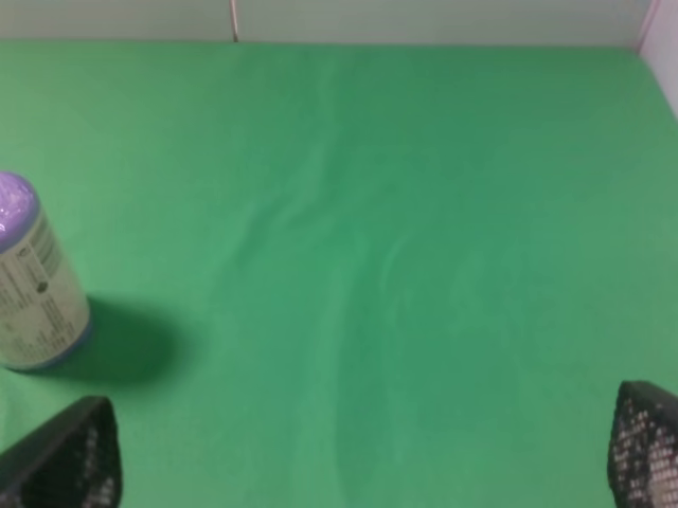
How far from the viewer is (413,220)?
493 millimetres

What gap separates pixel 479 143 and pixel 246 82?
223mm

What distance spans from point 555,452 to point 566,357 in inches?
2.71

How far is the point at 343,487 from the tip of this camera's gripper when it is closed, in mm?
254

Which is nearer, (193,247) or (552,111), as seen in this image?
(193,247)

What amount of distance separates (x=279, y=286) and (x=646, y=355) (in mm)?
248

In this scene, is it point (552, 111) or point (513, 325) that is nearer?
point (513, 325)

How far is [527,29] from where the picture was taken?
0.651m

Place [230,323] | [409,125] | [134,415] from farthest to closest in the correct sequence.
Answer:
[409,125], [230,323], [134,415]

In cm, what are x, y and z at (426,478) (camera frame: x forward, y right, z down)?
(36.1, 5.1, 12.4)

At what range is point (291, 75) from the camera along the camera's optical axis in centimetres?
61.1

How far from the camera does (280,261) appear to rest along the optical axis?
0.459 metres

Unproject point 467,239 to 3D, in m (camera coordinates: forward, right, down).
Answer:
(0.483, 0.099, -0.014)

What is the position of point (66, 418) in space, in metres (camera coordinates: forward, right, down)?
(0.112, -0.047, 0.028)

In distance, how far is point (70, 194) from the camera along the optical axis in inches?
19.46

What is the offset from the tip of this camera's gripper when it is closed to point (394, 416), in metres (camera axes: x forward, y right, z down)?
(0.265, 0.030, 0.064)

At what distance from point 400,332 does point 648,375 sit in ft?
0.524

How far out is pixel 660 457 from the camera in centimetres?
10.7

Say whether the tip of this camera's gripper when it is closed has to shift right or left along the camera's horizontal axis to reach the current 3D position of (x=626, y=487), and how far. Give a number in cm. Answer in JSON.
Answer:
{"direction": "right", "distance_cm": 4.9}

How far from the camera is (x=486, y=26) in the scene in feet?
2.121

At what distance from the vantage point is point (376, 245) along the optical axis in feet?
1.557

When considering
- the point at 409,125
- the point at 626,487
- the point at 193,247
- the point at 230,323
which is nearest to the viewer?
the point at 626,487

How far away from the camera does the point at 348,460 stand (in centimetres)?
36.5

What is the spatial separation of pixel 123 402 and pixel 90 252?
12.7cm

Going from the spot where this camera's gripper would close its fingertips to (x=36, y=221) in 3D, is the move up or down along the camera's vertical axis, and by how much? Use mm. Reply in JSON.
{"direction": "up", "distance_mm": 50}

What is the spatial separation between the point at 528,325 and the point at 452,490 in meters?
0.131
